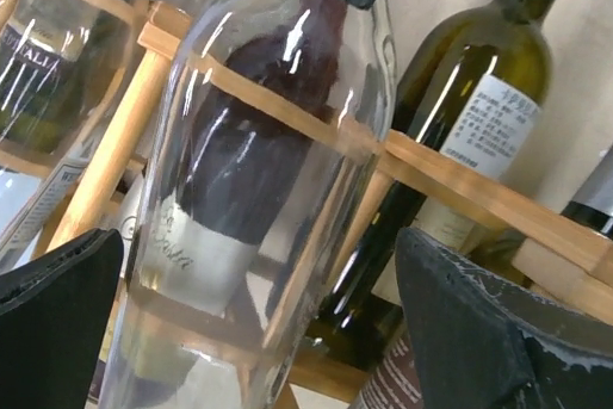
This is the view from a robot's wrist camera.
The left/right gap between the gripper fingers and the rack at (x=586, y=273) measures 7.8 centimetres to the right.
